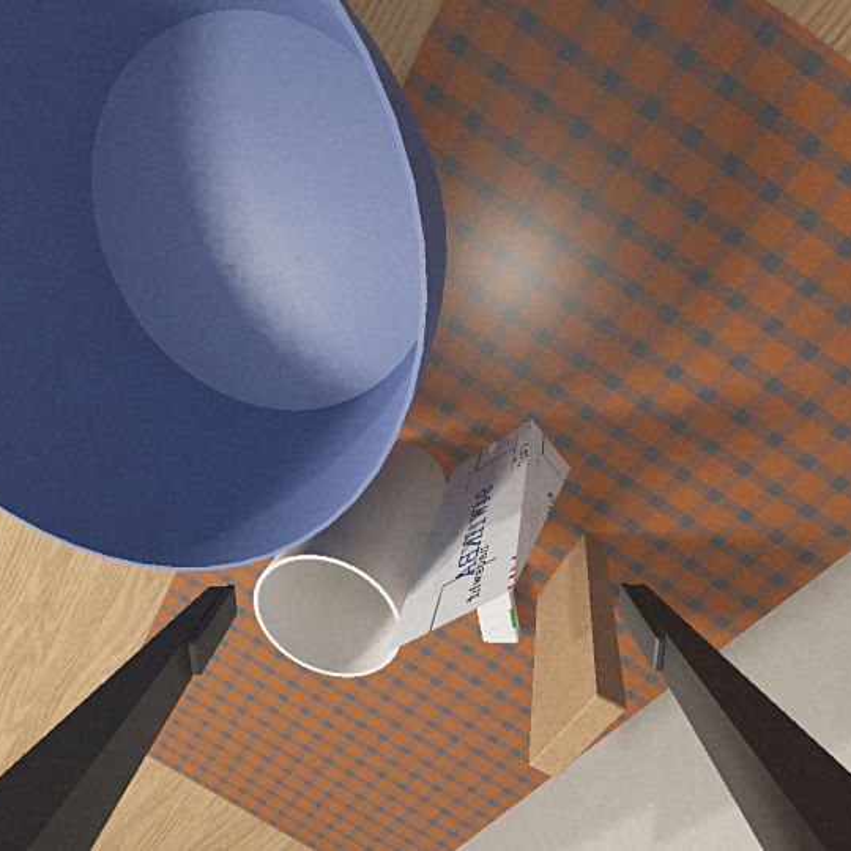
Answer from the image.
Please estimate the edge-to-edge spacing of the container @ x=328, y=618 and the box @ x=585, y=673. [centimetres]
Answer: About 7.5 cm
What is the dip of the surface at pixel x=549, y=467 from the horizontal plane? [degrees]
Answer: About 90°
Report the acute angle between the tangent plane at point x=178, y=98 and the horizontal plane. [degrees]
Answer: About 0°
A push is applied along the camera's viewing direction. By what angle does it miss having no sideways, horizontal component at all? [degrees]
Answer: About 27°
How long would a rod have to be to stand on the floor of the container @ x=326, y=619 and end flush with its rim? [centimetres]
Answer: About 10.7 cm
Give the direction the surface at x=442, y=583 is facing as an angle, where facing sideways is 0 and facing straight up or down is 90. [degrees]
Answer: About 0°
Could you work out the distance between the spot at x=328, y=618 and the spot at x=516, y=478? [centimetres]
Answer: About 11.3 cm
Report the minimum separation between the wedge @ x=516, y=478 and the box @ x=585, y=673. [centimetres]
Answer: About 3.9 cm
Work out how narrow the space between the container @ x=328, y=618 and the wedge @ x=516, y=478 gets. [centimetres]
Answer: About 0.4 cm
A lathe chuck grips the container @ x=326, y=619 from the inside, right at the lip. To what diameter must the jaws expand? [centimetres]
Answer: About 6.1 cm
